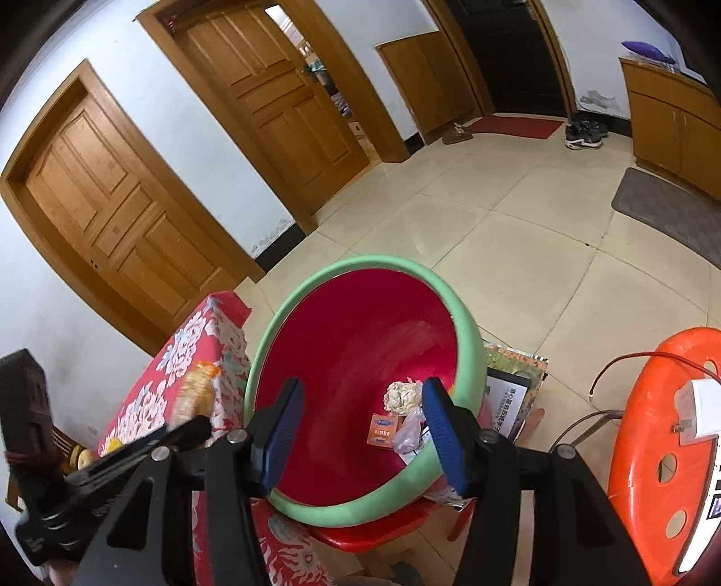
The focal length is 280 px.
Is it point (437, 116) or point (435, 409) that's farther from the camera? Use a full sentence.

Of point (437, 116) and point (435, 409), the one sitting further away is point (437, 116).

Is point (230, 382) nearer the camera than point (304, 139), or is it the reverse? Use a full sentence.

Depth-wise, of point (230, 382) and point (304, 139), the nearer is point (230, 382).

Camera distance of point (345, 228)? Round it. Use a full sentence.

The camera sees point (345, 228) at a depth of 5 feet.

In this picture, how far from the camera is point (446, 95)? Round it. Use a full sentence.

The z-distance from the camera to point (446, 95) is 5 feet.

Estimate how far from the lens point (325, 179) is. Round it. Use a full sentence.

From the lens, point (325, 179) is about 6 feet away.

Taking depth into account, what's the distance between point (435, 409) and point (345, 228)? Round it. Use a full sentence.

As the crow flies, point (435, 409) to point (345, 228) is 5 feet.

